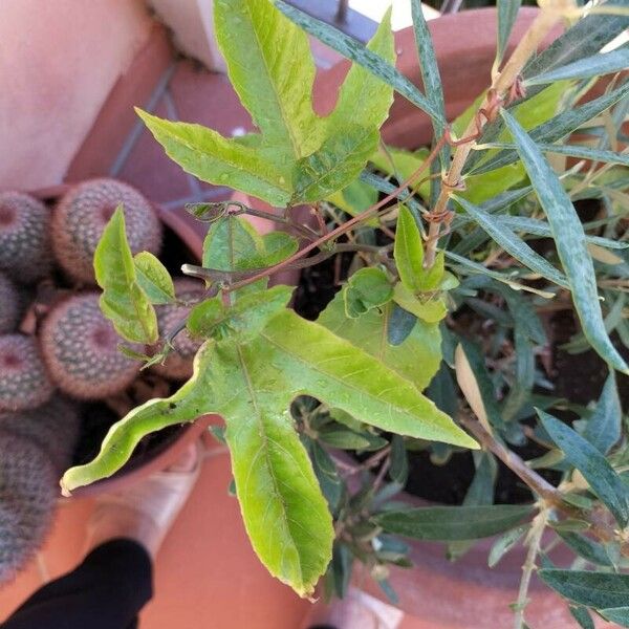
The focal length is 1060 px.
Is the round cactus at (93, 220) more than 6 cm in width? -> yes
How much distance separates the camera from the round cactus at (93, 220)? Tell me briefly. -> I'd say 79.0 cm.
